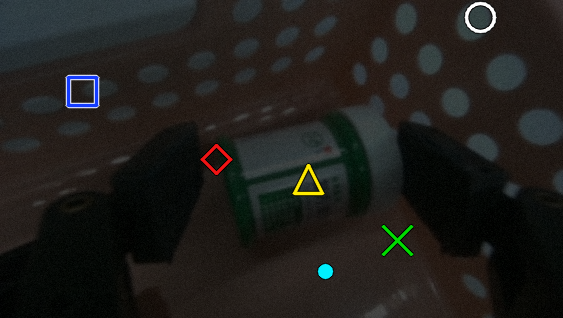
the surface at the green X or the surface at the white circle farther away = The surface at the green X
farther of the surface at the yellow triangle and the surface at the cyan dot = The surface at the cyan dot
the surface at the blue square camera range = 8 cm
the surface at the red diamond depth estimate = 12 cm
